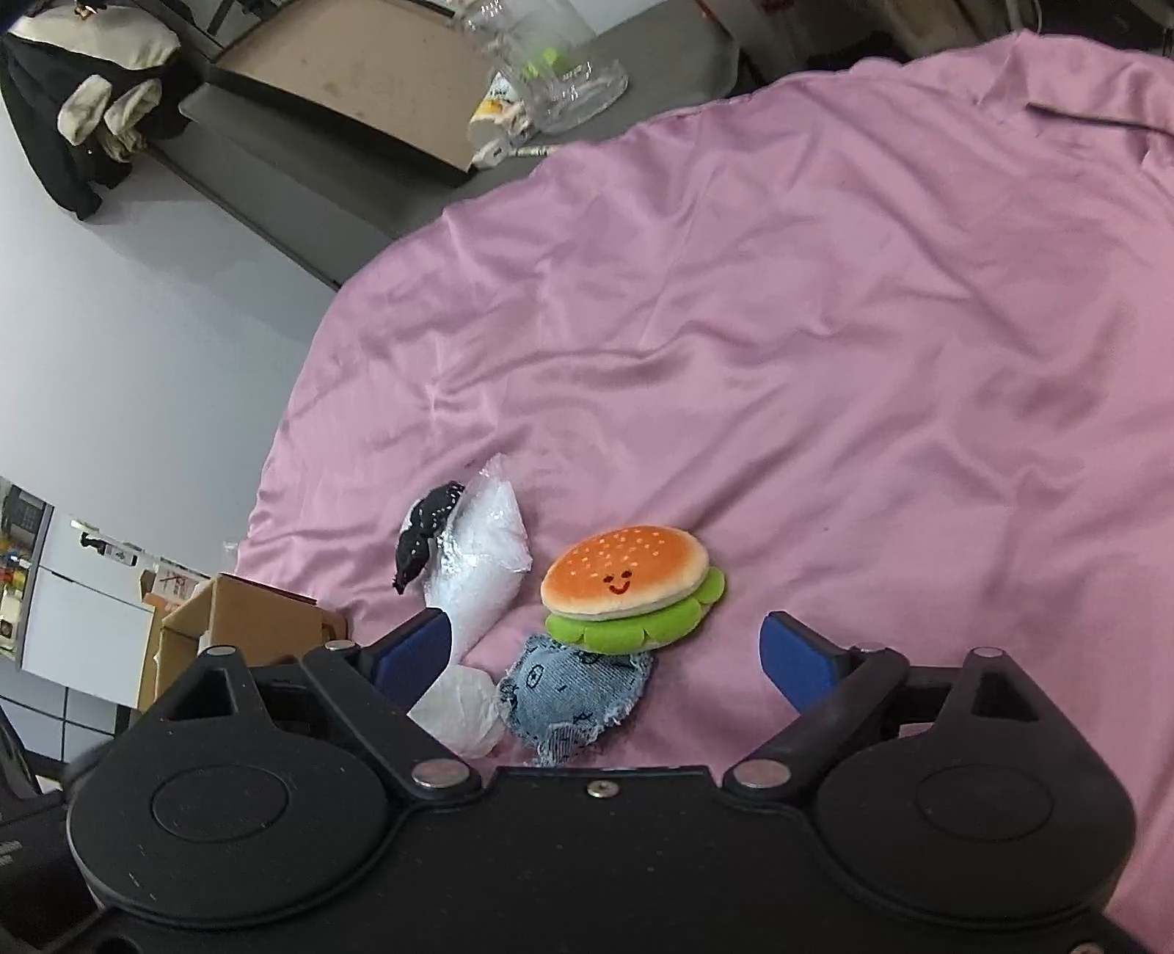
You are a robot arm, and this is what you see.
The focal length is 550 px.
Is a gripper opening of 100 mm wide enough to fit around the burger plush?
yes

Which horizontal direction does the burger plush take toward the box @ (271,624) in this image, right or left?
left

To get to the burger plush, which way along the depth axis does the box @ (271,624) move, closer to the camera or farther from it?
closer

